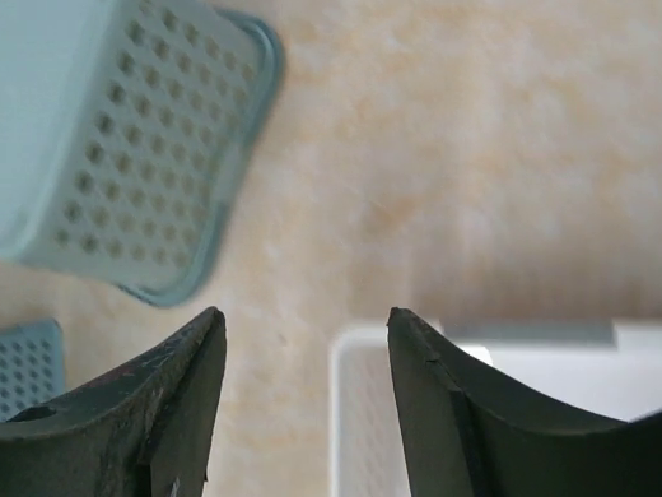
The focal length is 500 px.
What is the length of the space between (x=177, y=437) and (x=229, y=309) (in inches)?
14.50

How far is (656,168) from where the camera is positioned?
0.33m

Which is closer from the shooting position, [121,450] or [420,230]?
[121,450]

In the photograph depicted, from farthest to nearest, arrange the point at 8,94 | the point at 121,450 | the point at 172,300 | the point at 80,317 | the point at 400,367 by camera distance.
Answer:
the point at 80,317 → the point at 172,300 → the point at 8,94 → the point at 400,367 → the point at 121,450

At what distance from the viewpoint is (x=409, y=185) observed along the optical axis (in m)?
0.40

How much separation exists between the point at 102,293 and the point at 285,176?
0.807 feet

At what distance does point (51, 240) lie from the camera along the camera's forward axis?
34.5 centimetres

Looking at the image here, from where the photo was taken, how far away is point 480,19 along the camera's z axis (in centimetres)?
39.1

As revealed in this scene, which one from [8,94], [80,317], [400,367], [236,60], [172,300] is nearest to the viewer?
[400,367]

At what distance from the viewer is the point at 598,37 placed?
354 mm

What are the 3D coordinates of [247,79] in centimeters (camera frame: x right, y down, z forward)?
(-7.3, -14.8, 43.6)

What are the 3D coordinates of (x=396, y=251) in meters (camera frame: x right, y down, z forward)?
(0.052, 0.002, 0.399)

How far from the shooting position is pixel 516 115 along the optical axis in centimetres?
37.2

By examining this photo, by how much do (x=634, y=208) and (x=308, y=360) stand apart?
0.27 m

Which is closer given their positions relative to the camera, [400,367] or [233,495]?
[400,367]

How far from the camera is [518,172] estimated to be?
14.44 inches

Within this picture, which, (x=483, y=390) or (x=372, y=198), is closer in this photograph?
(x=483, y=390)

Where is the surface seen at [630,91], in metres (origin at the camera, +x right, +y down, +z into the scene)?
(0.206, -0.108, 0.342)

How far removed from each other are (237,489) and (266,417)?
0.07 meters

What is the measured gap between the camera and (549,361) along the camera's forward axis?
0.32 m

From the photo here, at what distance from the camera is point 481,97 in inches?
15.12

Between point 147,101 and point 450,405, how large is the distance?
0.35m

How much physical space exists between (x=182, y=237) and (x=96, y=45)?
171mm
